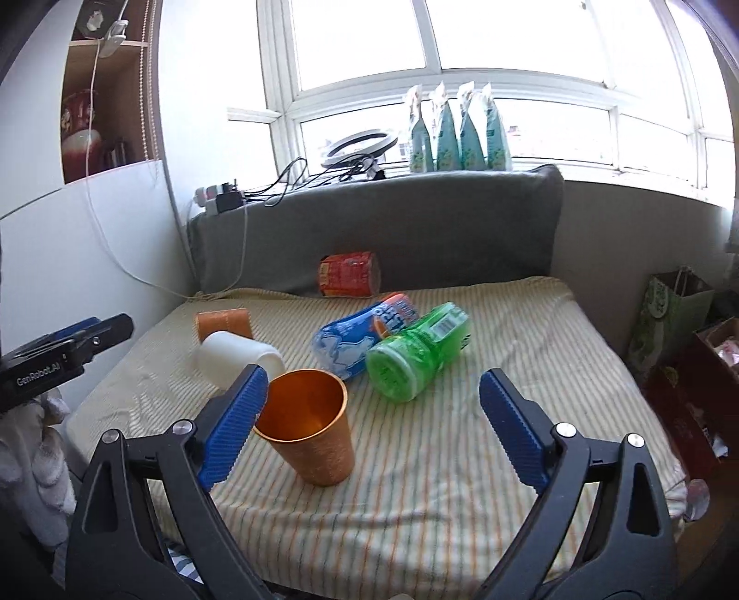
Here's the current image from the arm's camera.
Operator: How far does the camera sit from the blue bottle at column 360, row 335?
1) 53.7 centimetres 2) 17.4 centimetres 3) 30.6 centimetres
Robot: 3
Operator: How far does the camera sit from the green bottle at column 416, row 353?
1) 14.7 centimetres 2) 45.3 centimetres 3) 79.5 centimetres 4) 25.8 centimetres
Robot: 4
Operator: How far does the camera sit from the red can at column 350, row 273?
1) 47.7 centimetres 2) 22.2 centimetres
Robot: 1
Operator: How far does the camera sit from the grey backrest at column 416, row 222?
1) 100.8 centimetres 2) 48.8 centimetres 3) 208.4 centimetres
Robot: 2
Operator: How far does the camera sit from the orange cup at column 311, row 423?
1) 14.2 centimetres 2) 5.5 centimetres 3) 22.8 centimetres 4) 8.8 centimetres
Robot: 3
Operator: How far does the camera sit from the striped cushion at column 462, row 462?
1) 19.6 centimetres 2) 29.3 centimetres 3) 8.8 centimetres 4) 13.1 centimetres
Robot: 1
